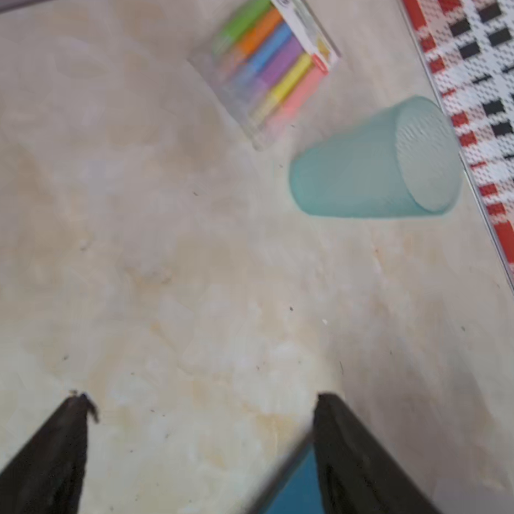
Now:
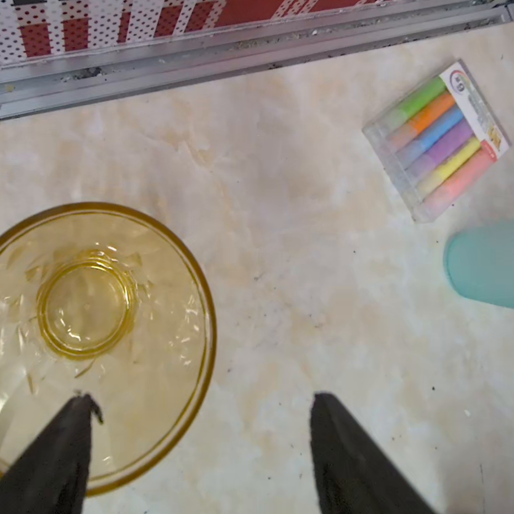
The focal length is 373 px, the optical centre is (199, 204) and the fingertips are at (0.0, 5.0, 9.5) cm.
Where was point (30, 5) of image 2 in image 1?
out of view
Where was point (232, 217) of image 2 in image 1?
[39, 185]
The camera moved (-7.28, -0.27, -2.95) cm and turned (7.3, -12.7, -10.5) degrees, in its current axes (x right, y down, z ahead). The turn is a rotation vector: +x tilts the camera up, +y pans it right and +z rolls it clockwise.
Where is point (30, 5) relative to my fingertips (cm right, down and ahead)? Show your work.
Match in image 1: out of view, so can't triangulate
Depth ~ 25.1 cm
Right of the camera ~ -11.5 cm
Down from the camera ~ -12.6 cm
Offset = (right, down, depth) - fingertips = (-11.5, -12.6, 25.1) - (0.0, 5.0, 9.5) = (-11.5, -17.6, 15.6) cm
Would closing now pinch that exact spot? no
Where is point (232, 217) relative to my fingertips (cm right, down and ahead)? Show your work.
Match in image 1: (39, 185)
Lens distortion: small
Corrected for the turn = (39, 185) rotated by (-7.3, 12.7, 10.5) degrees = (131, 213)
Shift in x = 131 - 232 = -101 px
Pixels from centre = 131 - 199 = -68 px
Depth = (focal length * move right - pixels from centre * move ahead) / shift = (373 * (-7.28) - (-68) * (-2.95)) / (-101) = (-2715.44 - 200.6) / (-101) = -2916.04 / (-101) = 28.9 cm
Right of the camera = (x - centre x) * depth / focal length = (232 - 199) * 28.9 / 373 = 2.6 cm
Down from the camera = (y - centre y) * depth / focal length = (217 - 204) * 28.9 / 373 = 1.0 cm
Offset = (right, down, depth) - fingertips = (2.6, 1.0, 28.9) - (0.0, 5.0, 9.5) = (2.6, -4.0, 19.4) cm
Would closing now pinch that exact spot? no
